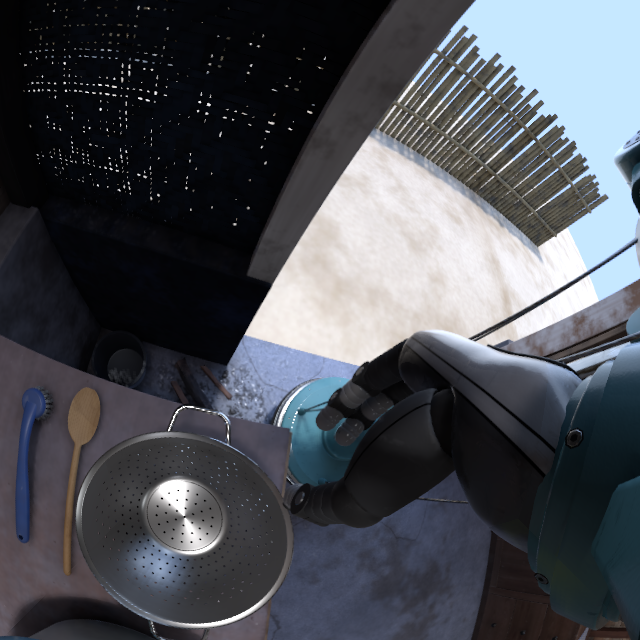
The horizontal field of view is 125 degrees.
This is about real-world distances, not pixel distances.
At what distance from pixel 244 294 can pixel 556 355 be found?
0.95 metres

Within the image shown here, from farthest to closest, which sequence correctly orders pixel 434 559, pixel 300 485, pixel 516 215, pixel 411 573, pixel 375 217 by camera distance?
pixel 516 215, pixel 375 217, pixel 434 559, pixel 411 573, pixel 300 485

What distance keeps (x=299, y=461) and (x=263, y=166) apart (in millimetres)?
850

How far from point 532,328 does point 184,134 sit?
131.67 inches

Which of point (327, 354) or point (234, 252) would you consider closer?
point (234, 252)

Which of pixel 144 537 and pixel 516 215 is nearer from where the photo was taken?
pixel 144 537

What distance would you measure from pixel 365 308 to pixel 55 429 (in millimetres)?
1502

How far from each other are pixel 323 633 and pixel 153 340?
154.1 centimetres

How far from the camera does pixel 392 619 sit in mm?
929

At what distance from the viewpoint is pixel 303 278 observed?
4.990ft

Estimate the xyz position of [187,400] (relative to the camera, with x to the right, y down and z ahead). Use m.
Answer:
(-0.515, 0.313, 1.033)

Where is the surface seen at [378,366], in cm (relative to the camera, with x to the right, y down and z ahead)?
(3.1, 2.4, 15.1)

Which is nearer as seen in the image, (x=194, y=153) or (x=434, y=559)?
(x=194, y=153)

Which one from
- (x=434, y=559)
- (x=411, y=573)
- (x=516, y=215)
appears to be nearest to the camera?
(x=411, y=573)

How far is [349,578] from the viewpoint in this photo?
98.0 cm

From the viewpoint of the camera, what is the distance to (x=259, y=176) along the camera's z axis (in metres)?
0.43

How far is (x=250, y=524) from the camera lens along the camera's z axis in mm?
312

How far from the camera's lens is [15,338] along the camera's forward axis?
41.3cm

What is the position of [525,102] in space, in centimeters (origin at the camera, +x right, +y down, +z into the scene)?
(220.3, -233.2, 197.5)

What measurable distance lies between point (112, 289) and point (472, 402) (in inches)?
34.87

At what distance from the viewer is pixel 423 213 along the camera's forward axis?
7.719 ft

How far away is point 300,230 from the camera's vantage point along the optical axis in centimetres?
46.1

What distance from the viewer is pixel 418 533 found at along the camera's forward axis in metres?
1.20
